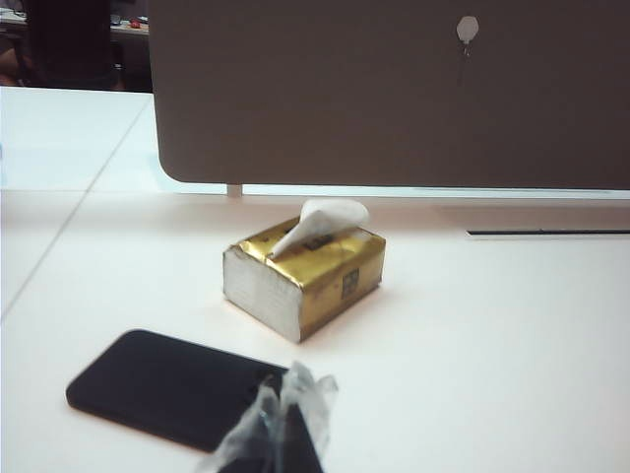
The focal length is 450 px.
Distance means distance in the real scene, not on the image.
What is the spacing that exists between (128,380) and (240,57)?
16.44 inches

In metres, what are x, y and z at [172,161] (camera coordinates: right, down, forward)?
(-0.209, -0.106, 0.620)

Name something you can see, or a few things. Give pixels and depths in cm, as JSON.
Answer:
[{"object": "pack", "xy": [305, 277], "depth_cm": 37.5}]

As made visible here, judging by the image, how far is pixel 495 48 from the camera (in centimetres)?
63.2

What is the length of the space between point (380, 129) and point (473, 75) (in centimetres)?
15.2

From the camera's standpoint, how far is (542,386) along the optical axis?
14.54 inches

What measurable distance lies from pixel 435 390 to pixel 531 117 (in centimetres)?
51.4

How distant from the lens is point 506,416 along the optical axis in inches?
13.29

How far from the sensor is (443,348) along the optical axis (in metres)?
0.402

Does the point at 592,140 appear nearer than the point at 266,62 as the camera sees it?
No

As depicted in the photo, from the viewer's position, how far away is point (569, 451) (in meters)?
0.314

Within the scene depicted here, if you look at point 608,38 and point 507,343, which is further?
point 608,38

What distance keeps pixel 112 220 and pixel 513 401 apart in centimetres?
48.9

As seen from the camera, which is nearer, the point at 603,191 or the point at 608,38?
the point at 608,38

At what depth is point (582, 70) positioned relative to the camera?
0.674m

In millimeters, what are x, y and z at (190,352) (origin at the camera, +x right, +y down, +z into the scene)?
(-105, 90, 353)

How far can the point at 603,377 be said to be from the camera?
0.385 m

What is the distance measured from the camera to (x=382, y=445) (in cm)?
30.5
